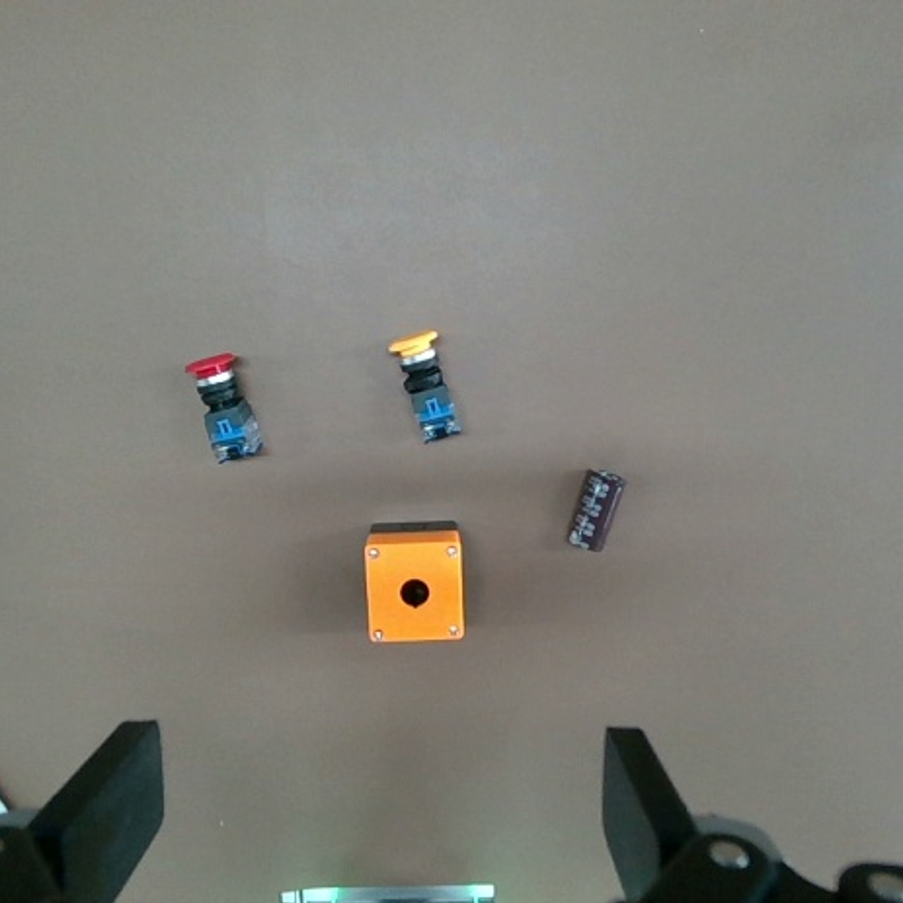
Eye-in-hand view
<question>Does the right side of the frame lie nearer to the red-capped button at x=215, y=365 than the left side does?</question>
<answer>no</answer>
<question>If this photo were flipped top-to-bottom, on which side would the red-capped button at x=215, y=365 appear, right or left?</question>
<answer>left</answer>
